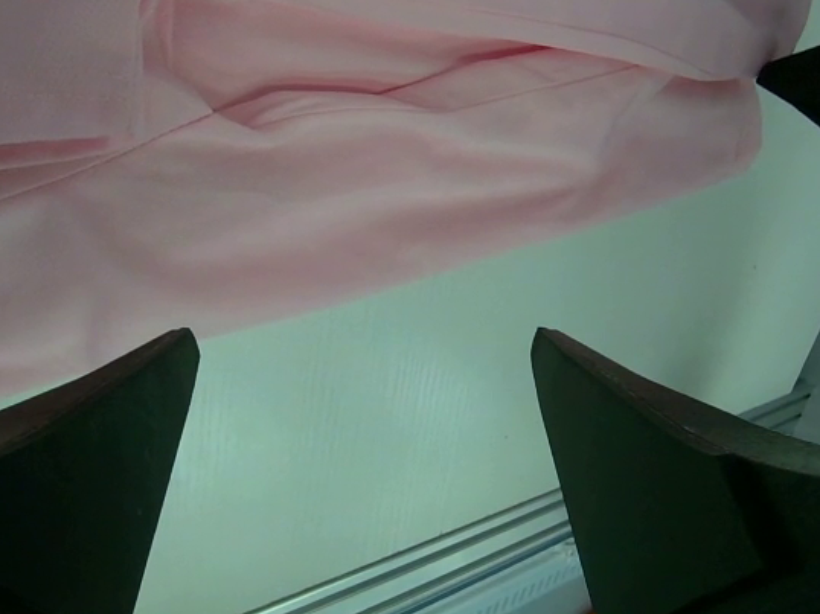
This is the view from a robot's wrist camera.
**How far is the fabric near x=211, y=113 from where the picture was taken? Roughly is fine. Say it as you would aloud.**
twenty-one centimetres

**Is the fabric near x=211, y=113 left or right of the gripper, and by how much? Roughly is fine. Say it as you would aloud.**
left by five centimetres

